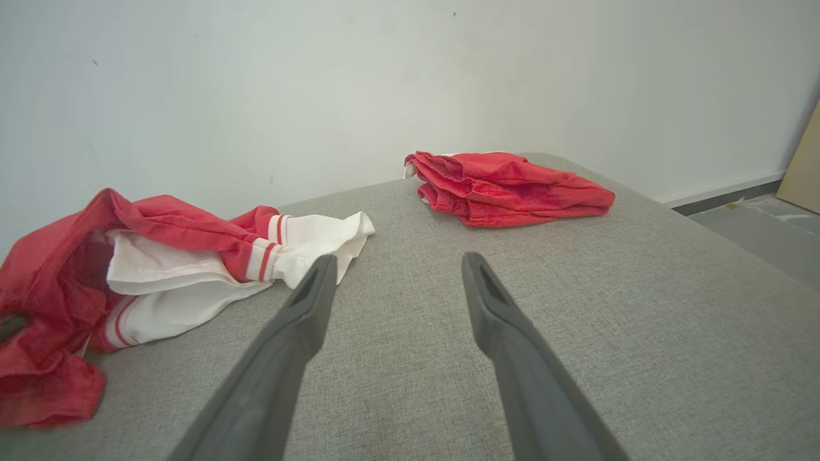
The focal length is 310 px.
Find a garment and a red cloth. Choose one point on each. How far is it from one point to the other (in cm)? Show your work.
Garment: pixel (86, 248), depth ~ 20.2 cm
Red cloth: pixel (488, 187), depth ~ 28.5 cm
Gap across the image ~ 29.6 cm
Depth gap = 28.5 - 20.2 = 8.3 cm
Total distance = sqrt(gap across the image**2 + depth gap**2) = sqrt(29.6**2 + 8.3**2) = 30.7 cm
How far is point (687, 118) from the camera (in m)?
0.66
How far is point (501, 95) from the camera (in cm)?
58.2
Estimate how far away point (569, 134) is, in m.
0.64
